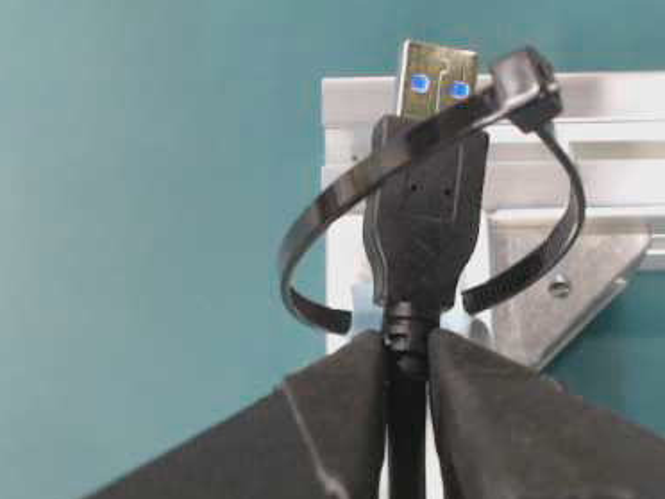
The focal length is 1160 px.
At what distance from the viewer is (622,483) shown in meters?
0.085

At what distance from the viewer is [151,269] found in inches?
9.10

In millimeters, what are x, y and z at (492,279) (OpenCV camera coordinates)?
(26, 5, 189)

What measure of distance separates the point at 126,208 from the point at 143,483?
0.510 ft

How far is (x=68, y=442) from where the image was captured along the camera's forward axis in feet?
0.717

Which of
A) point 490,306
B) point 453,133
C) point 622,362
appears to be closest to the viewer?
point 453,133

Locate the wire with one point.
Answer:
[408, 471]

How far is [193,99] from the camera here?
0.245 metres

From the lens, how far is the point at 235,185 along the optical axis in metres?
0.237

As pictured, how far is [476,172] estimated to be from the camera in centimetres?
16.1

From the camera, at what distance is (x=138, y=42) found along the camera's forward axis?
0.822 feet

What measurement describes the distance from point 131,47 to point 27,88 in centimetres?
2.3

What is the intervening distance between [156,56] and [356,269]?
0.263 feet

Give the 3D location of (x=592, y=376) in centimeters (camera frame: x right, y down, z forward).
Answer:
(5.0, 2.4, 21.9)

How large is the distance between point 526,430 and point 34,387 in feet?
0.470

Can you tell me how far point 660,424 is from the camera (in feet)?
0.707

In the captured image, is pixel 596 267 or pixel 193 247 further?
pixel 193 247

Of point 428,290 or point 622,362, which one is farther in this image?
point 622,362
